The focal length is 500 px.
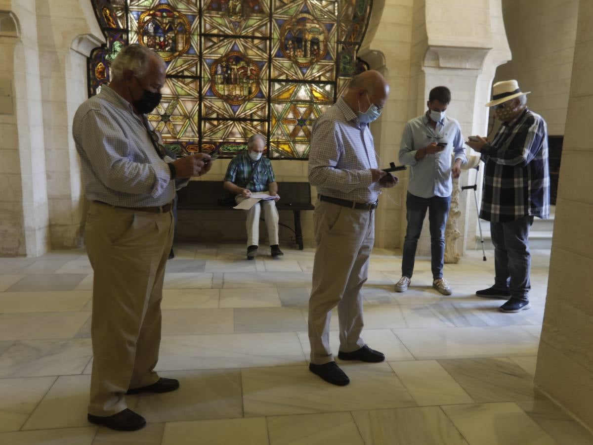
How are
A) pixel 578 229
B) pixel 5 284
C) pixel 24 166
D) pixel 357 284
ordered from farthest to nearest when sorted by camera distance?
pixel 24 166, pixel 5 284, pixel 357 284, pixel 578 229

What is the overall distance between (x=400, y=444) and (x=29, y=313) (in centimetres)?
309

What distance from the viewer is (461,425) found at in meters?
2.50

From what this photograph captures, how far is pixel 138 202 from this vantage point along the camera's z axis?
91.6 inches

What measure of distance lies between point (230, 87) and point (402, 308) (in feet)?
13.4

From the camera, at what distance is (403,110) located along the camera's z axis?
21.2 ft

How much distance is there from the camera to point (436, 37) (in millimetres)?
5685

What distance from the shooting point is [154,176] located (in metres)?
2.27

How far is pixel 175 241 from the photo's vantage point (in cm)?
687

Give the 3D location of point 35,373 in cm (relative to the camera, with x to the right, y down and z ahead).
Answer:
(-154, 89, 297)

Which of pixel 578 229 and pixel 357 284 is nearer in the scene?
pixel 578 229

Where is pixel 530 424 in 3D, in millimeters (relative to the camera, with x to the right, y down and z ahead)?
(1198, 1033, 2525)

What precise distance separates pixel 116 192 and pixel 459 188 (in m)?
4.53

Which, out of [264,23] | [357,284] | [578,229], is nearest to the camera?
[578,229]

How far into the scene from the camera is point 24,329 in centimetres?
364

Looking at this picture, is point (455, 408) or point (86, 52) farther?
point (86, 52)

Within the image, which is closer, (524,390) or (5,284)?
(524,390)

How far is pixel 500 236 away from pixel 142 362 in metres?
3.27

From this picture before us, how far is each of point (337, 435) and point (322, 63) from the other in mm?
5550

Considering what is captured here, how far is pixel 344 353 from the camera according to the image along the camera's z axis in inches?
127

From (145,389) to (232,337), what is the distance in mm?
909

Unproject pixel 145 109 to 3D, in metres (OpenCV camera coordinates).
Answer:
(-0.74, -0.55, 2.44)

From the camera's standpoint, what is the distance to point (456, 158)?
15.5 ft
